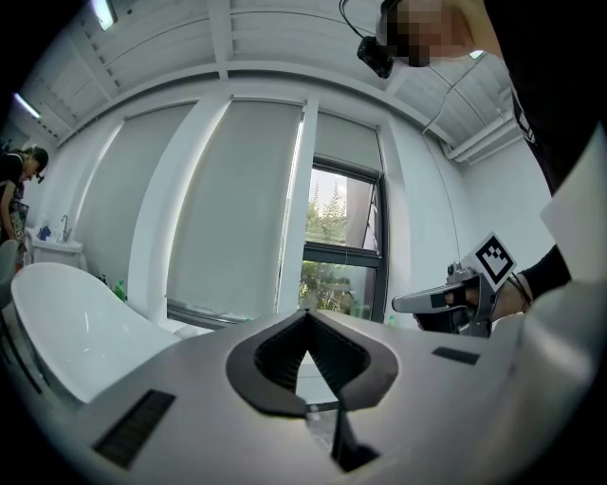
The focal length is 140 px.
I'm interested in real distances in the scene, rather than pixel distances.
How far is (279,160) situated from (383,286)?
1281 mm

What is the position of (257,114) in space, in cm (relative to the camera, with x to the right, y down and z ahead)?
(-42.9, -118.3, 103.9)

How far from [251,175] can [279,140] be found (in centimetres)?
40.0

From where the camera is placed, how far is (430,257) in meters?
0.896

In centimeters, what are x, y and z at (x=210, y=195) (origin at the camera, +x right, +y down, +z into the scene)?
(-65.3, -31.7, 87.3)

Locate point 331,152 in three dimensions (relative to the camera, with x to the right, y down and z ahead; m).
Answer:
(0.236, -0.748, 1.092)

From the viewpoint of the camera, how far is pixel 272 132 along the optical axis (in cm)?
102.5

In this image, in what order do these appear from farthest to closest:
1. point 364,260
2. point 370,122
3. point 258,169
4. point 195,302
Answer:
point 370,122
point 364,260
point 258,169
point 195,302

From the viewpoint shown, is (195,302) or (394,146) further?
(394,146)

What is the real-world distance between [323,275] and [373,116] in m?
1.732

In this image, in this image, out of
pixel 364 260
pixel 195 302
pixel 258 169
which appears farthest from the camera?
pixel 364 260

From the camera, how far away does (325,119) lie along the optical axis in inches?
45.49

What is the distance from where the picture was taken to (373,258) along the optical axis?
1.082 meters

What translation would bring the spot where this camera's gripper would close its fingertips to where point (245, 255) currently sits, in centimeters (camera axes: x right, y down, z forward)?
(-37.3, 3.7, 74.4)

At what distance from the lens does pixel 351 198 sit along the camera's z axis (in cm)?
132.3

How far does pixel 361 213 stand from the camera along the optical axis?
132.7 centimetres

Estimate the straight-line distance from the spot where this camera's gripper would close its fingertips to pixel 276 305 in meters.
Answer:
0.811

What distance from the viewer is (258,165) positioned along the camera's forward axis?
0.957 metres

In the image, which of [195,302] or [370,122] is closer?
[195,302]

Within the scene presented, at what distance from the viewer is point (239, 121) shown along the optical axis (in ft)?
3.279

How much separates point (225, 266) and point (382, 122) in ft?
6.553

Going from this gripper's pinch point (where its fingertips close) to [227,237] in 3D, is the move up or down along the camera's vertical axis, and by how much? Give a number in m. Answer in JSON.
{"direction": "up", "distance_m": 0.076}

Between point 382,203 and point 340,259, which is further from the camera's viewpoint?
point 382,203

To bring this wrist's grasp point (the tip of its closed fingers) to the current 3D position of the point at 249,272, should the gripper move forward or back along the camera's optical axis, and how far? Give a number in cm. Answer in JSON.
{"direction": "forward", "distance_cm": 73.3}

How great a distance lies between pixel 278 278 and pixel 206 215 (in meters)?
0.641

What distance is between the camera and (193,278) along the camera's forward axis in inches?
30.57

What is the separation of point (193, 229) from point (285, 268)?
68.9 cm
